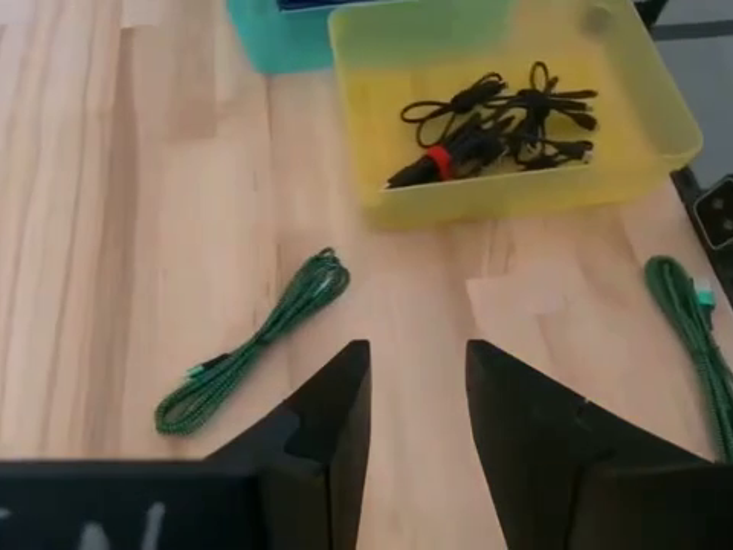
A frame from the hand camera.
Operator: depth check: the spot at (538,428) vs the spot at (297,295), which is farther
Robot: the spot at (297,295)
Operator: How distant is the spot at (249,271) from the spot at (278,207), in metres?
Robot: 0.060 meters
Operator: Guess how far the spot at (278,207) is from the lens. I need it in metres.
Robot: 0.405 meters
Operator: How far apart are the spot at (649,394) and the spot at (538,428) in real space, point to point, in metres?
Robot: 0.328 meters
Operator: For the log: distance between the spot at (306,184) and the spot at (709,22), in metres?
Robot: 1.870 meters
